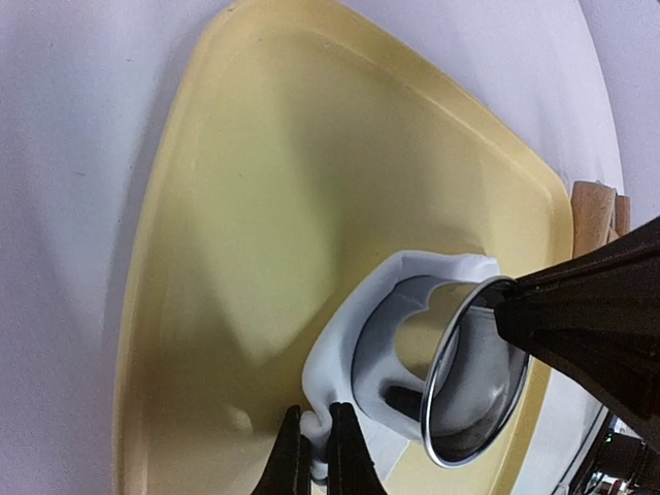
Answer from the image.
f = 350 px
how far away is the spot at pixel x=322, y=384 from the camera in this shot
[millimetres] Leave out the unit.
97
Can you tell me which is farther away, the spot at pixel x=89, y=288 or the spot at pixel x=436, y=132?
spot at pixel x=436, y=132
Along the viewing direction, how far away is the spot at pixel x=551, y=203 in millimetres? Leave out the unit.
183
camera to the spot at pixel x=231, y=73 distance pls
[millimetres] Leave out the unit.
87
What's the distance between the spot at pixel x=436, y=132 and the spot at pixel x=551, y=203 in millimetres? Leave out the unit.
112
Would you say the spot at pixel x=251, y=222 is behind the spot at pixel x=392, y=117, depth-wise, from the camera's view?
No.
